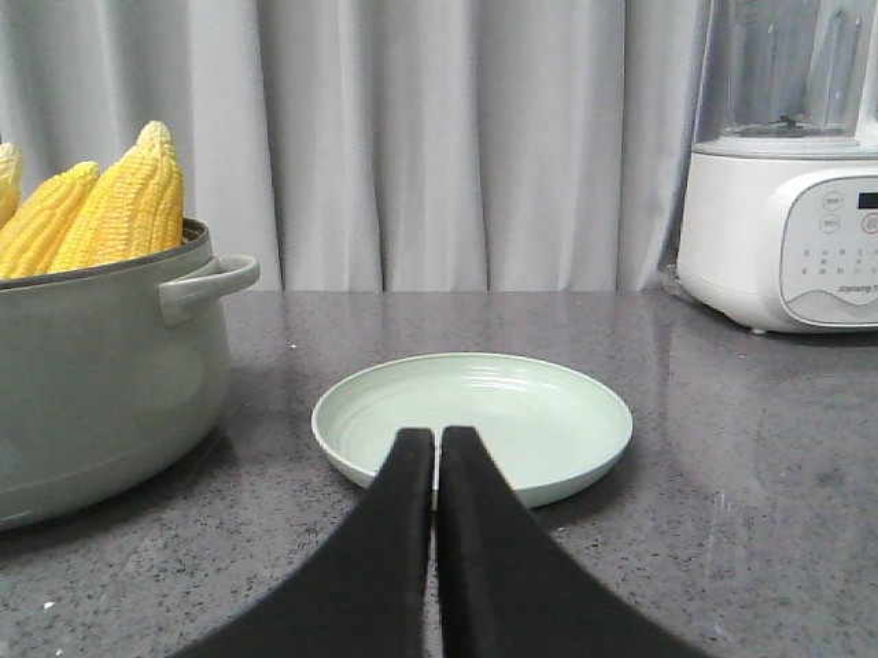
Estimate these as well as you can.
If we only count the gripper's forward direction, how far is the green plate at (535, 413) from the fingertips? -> 30.4cm
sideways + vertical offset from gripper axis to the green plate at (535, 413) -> Right: 6.9cm and down: 16.1cm
